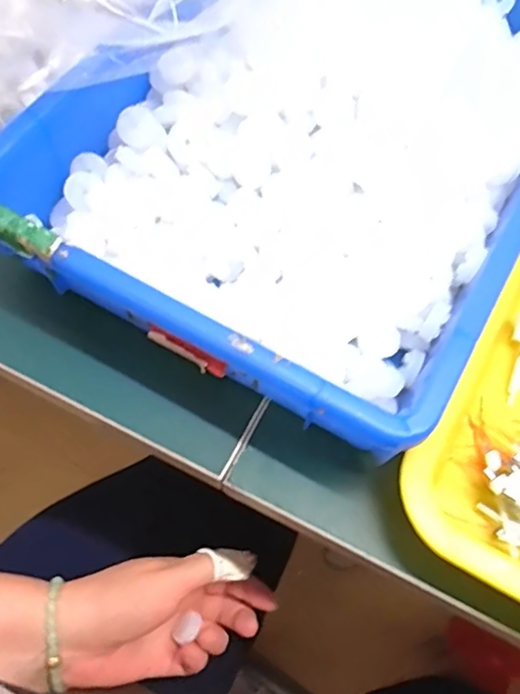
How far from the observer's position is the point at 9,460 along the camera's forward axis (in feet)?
3.313

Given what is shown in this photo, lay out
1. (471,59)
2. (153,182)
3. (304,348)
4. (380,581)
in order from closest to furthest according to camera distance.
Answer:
1. (304,348)
2. (153,182)
3. (471,59)
4. (380,581)

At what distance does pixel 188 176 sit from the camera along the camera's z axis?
1.111 feet

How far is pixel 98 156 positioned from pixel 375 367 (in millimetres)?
191

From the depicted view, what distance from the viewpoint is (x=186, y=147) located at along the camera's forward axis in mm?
335

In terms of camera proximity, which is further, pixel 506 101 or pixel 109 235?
pixel 506 101

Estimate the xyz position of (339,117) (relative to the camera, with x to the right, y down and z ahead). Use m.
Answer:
(0.046, -0.129, 0.341)

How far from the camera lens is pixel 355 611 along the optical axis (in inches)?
37.10

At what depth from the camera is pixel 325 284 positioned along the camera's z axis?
0.311m

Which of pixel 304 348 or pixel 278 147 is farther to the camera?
pixel 278 147

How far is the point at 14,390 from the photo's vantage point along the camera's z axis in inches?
40.99

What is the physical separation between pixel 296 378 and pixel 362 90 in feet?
0.630

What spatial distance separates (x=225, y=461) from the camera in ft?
0.949

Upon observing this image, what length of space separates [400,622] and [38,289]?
2.785 ft

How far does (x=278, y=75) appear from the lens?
34.3 cm

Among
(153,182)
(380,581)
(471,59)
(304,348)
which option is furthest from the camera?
(380,581)

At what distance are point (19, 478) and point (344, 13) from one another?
901mm

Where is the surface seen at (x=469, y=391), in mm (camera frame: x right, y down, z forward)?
(113, 24, 307)

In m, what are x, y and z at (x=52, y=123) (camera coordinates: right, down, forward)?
(-0.104, -0.111, 0.305)

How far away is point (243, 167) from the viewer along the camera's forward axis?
34.4 centimetres

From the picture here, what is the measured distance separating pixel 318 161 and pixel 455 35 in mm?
133

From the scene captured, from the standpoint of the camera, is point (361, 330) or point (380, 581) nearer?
point (361, 330)

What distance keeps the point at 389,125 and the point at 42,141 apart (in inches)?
7.38
